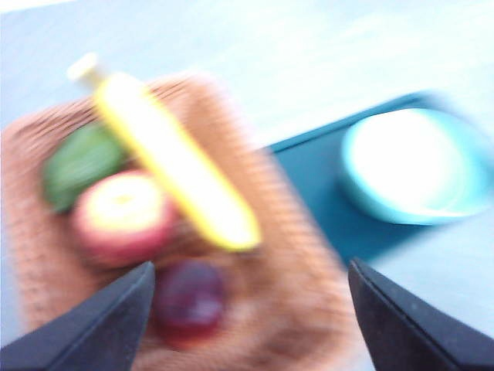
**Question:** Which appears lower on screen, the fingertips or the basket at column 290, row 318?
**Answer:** the basket at column 290, row 318

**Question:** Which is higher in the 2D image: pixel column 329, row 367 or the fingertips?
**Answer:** the fingertips

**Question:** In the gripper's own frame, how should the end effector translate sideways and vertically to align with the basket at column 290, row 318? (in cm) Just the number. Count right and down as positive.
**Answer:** [2.9, 12.6]

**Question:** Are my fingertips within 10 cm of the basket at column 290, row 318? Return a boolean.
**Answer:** false

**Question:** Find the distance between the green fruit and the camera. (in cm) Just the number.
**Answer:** 29.9

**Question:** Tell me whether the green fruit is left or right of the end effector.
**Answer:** left

